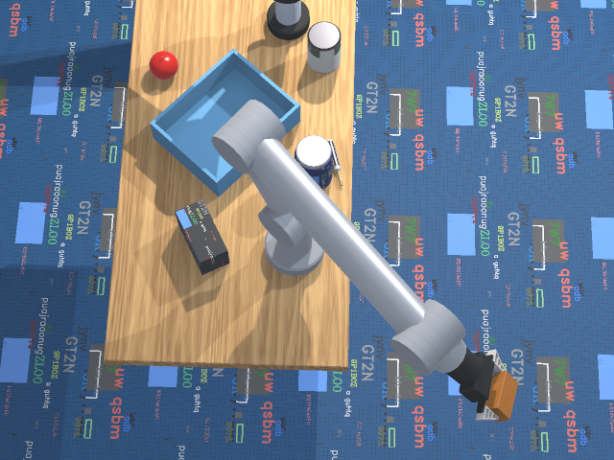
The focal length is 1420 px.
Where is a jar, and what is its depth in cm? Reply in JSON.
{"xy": [316, 158], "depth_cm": 295.0}
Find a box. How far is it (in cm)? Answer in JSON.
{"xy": [202, 237], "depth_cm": 294.2}
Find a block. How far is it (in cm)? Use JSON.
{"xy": [502, 395], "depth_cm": 272.4}
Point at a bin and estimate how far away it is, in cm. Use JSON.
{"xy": [213, 110], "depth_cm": 313.2}
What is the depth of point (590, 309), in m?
3.83
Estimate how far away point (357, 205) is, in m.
3.95
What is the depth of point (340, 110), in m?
3.13
